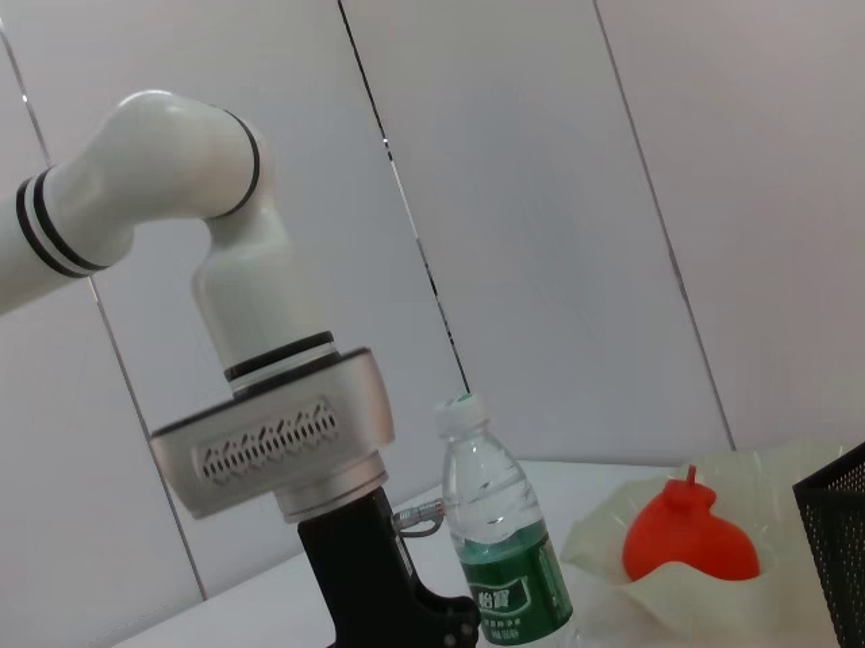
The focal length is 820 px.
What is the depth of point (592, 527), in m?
0.594
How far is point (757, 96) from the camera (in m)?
0.642
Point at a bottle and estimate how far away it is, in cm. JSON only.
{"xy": [503, 540], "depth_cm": 49.8}
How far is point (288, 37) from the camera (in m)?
1.014
